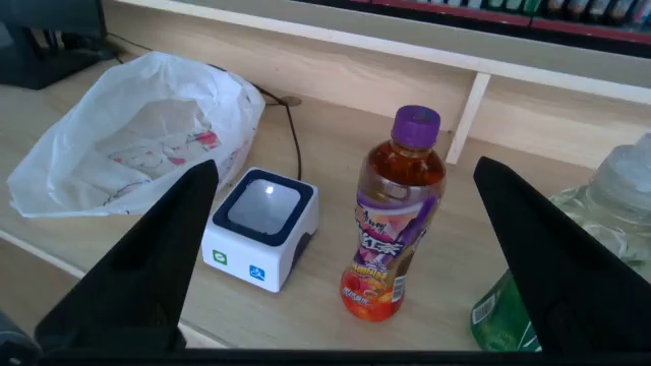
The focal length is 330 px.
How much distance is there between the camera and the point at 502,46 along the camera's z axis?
48.3cm

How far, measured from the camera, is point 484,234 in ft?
1.418

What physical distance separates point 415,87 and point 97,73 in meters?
0.707

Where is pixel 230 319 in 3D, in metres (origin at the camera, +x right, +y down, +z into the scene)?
(-0.095, 0.134, 0.332)

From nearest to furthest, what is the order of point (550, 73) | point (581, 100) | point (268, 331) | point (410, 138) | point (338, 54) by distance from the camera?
point (410, 138), point (268, 331), point (550, 73), point (581, 100), point (338, 54)

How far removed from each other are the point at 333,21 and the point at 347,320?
1.462 feet

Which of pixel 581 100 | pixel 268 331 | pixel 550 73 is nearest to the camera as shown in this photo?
pixel 268 331

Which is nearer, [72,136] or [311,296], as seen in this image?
[311,296]

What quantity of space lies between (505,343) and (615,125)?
0.430m

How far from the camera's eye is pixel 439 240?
421 millimetres

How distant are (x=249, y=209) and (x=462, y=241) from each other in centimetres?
26.6

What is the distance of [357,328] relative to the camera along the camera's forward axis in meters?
0.331

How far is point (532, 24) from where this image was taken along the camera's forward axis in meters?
0.655

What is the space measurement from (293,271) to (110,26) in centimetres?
81.3

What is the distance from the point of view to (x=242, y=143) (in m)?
0.490

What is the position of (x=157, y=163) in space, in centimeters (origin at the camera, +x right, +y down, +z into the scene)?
(-25.9, -3.4, 51.0)

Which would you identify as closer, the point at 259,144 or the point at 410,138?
the point at 410,138

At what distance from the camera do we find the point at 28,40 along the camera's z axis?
730mm

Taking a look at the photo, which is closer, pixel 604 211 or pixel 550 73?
pixel 604 211

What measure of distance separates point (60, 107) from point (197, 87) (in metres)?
0.286

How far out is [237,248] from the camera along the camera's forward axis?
0.324m

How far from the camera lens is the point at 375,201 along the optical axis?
234 millimetres

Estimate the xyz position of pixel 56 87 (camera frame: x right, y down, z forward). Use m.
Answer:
(-0.564, -0.205, 0.692)
